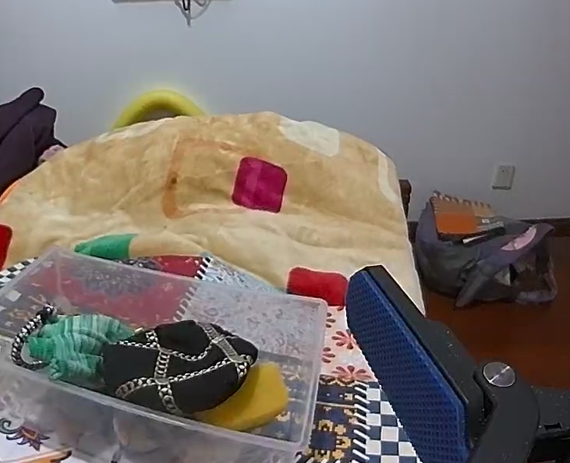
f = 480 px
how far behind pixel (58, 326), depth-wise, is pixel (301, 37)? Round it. Roughly 1.1 m.
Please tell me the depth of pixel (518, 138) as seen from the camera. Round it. Roughly 1.6 m.
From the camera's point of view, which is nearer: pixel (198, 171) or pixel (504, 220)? Pixel (198, 171).
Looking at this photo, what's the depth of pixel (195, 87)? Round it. Roughly 1.5 m.
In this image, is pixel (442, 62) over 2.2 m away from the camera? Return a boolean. False
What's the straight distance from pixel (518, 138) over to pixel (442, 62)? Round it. Roughly 0.4 m.
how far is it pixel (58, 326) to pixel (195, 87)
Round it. Roughly 1.3 m.
